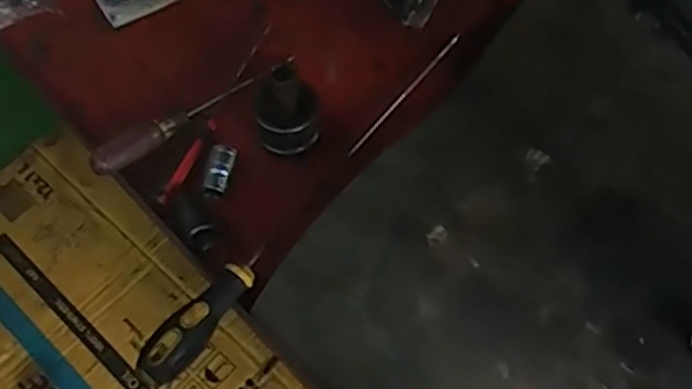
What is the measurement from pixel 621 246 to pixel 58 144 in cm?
57.1

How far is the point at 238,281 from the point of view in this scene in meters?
0.503

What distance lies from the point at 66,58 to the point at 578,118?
0.456 meters

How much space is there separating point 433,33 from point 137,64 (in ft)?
0.887

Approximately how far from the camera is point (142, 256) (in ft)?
2.304

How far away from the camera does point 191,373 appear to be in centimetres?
63.5

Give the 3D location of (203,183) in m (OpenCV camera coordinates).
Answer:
(-0.111, -0.009, 0.562)

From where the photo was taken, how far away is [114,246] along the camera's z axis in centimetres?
70.6

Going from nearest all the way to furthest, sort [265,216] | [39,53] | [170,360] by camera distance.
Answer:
1. [170,360]
2. [265,216]
3. [39,53]

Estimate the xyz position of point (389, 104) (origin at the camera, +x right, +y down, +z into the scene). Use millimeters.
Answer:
(36, -76, 612)

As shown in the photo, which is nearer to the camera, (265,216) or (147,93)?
(265,216)

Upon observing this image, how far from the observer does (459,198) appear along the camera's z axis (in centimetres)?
54.5

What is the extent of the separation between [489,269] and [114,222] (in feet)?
1.251

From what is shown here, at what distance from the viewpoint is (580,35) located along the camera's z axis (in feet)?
2.035

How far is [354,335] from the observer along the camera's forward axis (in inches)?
19.38

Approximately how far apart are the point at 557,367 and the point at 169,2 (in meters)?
0.468

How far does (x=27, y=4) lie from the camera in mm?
672

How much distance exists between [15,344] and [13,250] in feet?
0.345

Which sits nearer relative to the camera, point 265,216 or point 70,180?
point 265,216

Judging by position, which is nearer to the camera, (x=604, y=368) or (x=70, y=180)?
(x=604, y=368)

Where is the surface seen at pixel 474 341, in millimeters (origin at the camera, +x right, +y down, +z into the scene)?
(83, 95, 486)

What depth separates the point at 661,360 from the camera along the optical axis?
0.505m

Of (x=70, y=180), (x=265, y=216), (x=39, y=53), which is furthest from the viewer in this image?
(x=70, y=180)
